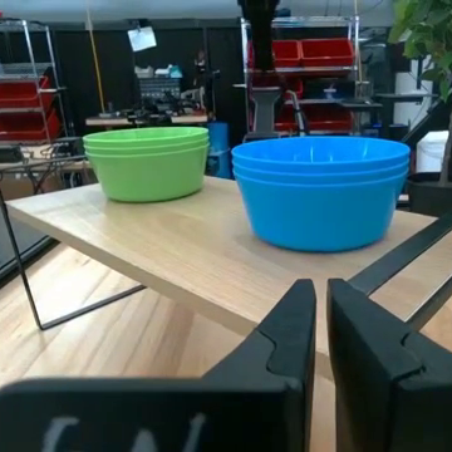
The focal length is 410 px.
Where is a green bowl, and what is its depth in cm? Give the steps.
Pixel: (150, 177)
Edge pixels: (98, 178), (203, 173)
Size in pixels = √((203 - 98)² + (178 - 173)²) = 105 px
True size ≈ 9.6 cm
Depth = focal length × true size / size in pixels = 410 × 9.6 / 105 = 37.5 cm
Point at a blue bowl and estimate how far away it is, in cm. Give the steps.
Pixel: (330, 219)
Edge pixels: (248, 213), (394, 211)
Size in pixels = √((394 - 248)² + (213 - 211)²) = 146 px
True size ≈ 9.3 cm
Depth = focal length × true size / size in pixels = 410 × 9.3 / 146 = 26.1 cm
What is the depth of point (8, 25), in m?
4.12
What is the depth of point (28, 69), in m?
4.26
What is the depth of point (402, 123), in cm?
406.9
